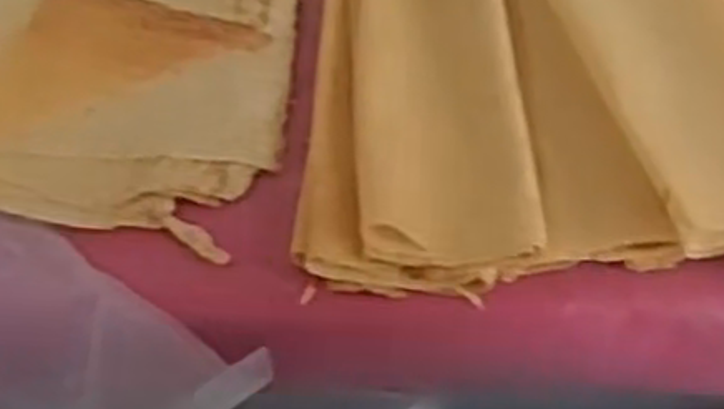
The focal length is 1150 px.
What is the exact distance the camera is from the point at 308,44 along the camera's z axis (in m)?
0.79

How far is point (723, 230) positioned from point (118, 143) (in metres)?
0.36

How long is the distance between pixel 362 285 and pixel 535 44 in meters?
0.20

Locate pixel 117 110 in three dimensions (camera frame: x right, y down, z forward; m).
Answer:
(-0.148, -0.058, 0.728)

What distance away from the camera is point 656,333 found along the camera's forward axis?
2.200 ft

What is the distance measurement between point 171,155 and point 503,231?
0.674ft

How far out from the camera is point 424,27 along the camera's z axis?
75.6cm

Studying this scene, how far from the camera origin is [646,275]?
66.0cm

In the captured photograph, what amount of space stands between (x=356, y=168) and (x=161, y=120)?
12.9 centimetres

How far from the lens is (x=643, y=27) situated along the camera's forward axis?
72.8 cm

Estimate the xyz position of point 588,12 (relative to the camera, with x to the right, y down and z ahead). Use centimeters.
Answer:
(14.9, -12.6, 74.1)

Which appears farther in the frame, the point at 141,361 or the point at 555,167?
the point at 555,167

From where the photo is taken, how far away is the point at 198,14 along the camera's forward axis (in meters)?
0.77

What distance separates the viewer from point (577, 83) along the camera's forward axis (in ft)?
2.33

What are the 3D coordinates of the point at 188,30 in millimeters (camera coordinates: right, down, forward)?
(-112, -113, 764)

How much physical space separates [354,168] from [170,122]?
0.12 meters

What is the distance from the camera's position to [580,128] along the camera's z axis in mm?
694

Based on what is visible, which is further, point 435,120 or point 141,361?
point 435,120

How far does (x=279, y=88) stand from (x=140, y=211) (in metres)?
0.13

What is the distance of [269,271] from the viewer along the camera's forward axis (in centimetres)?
66.9
